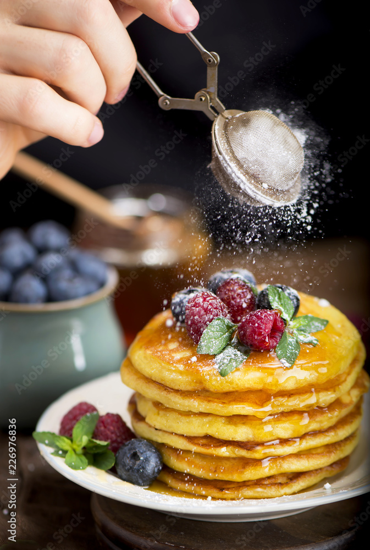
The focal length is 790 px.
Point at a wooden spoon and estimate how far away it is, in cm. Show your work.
Position in the image: (67, 188)
Edge pixels: (16, 159), (130, 226)
Size in pixels = √((130 − 16)² + (226 − 159)²) = 132 px
True size ≈ 9.5 cm
Depth = focal length × true size / size in pixels = 790 × 9.5 / 132 = 56.9 cm
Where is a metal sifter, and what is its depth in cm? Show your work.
Position in the image: (242, 143)
Edge pixels: (138, 64), (293, 201)
Size in pixels = √((293 − 138)² + (201 − 64)²) = 207 px
True size ≈ 8.7 cm
Depth = focal length × true size / size in pixels = 790 × 8.7 / 207 = 33.2 cm
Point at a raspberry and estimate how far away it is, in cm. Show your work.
Position in the image: (203, 313)
Edge pixels: (188, 333), (215, 296)
Size in pixels = √((215 − 188)² + (333 − 296)²) = 46 px
True size ≈ 2.0 cm
Depth = focal length × true size / size in pixels = 790 × 2.0 / 46 = 34.3 cm
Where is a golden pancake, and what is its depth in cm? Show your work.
Position in the image: (246, 397)
Edge pixels: (126, 384), (348, 389)
Size in pixels = √((348 − 126)² + (389 − 384)²) = 222 px
True size ≈ 9.3 cm
Depth = focal length × true size / size in pixels = 790 × 9.3 / 222 = 33.1 cm
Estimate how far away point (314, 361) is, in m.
0.331
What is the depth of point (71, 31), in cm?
31.9
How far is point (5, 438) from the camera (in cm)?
40.7
